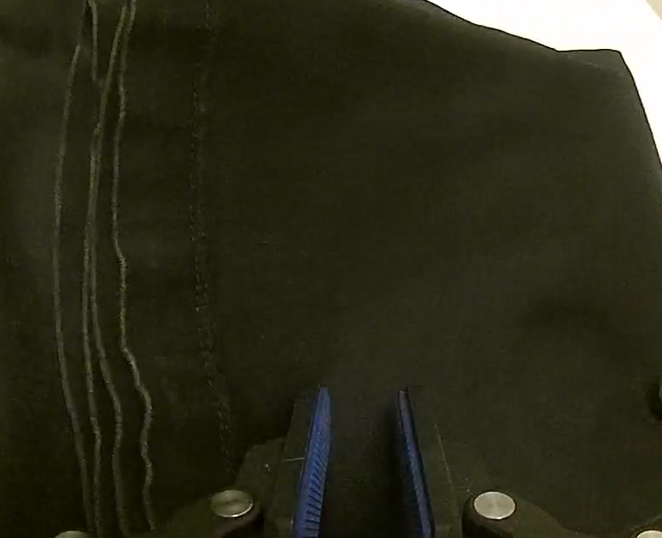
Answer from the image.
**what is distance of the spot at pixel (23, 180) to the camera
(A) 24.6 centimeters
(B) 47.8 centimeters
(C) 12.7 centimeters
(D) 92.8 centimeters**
(C)

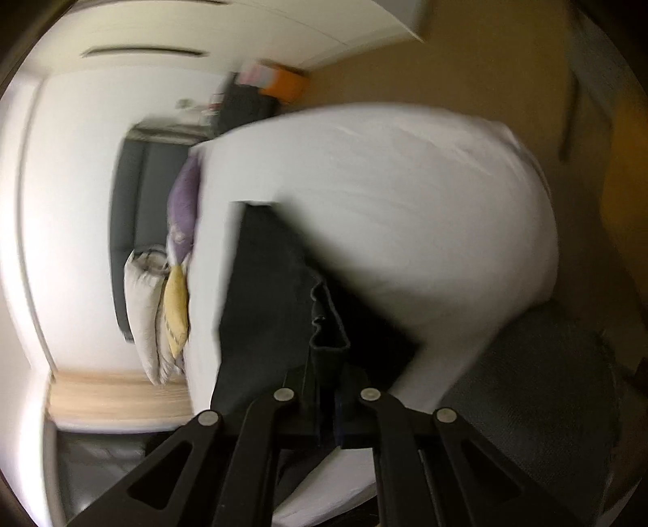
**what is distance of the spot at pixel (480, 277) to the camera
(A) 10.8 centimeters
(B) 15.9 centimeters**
(A)

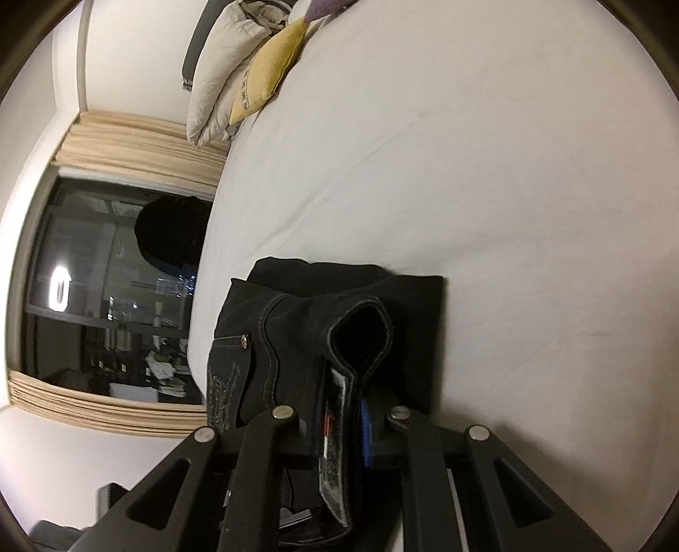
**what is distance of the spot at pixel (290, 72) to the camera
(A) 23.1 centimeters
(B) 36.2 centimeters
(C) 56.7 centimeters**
(C)

